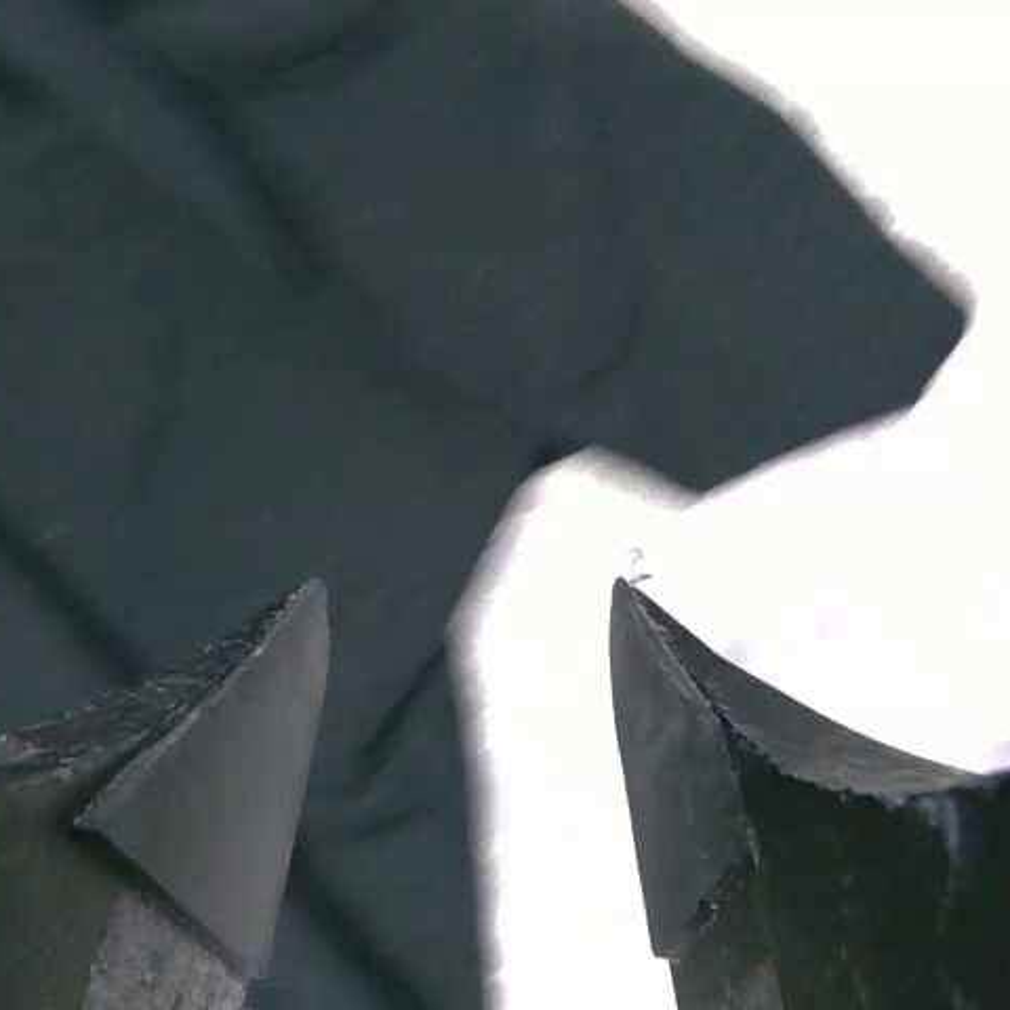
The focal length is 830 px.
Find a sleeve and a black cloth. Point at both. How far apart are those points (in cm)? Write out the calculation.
Sleeve: pixel (583, 230), depth ≈ 24.4 cm
Black cloth: pixel (209, 304), depth ≈ 24.7 cm
Gap across the image ≈ 11.4 cm
Depth gap = 24.7 - 24.4 = 0.3 cm
Distance = sqrt(gap across the image^2 + depth gap^2) = sqrt(11.4^2 + 0.3^2) = 11.4 cm
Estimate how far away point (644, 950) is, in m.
0.282
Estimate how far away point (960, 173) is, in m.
0.241
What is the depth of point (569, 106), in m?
0.238
